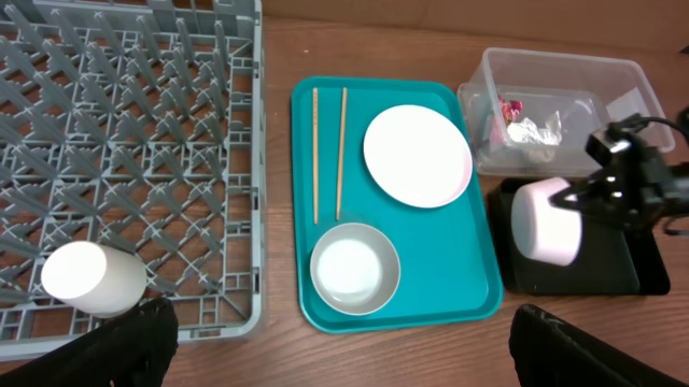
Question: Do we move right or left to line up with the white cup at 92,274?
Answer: left

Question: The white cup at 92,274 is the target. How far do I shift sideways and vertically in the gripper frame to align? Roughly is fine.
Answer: left: 0.24 metres, then down: 0.15 metres

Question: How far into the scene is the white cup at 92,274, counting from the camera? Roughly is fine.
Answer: roughly 0.34 metres

